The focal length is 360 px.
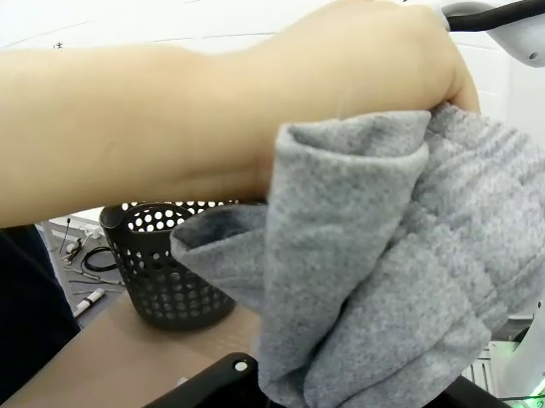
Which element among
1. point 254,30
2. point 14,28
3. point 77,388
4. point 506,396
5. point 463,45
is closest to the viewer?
point 77,388

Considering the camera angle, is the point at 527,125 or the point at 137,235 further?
the point at 527,125

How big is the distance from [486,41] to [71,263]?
269.2 centimetres

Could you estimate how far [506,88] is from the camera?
1.313 meters

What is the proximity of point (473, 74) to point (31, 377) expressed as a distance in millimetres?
1783

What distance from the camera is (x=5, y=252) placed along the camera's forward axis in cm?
43.2

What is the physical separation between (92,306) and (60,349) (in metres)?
1.475

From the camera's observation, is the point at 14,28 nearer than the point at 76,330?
No

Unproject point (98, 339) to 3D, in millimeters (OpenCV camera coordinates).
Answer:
(-290, 229, 523)

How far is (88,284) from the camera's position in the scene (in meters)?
1.971

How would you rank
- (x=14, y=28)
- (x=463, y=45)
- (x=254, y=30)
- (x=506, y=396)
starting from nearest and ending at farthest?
(x=506, y=396) < (x=463, y=45) < (x=254, y=30) < (x=14, y=28)

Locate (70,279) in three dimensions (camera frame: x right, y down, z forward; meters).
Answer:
(-1.267, 0.479, 1.983)

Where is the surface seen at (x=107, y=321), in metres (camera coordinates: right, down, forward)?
(-0.291, 0.210, 0.566)

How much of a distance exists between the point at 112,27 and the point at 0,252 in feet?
5.851

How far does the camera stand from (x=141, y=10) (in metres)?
1.660

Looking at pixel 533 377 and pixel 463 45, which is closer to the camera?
pixel 533 377

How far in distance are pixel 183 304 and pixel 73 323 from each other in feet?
0.826

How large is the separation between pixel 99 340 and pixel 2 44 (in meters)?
2.770

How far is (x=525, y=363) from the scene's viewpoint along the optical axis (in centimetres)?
50.5

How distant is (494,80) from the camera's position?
1.321 m

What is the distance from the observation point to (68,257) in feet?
7.132

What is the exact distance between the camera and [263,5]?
1.499m

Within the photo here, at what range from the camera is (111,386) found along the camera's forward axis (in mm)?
441
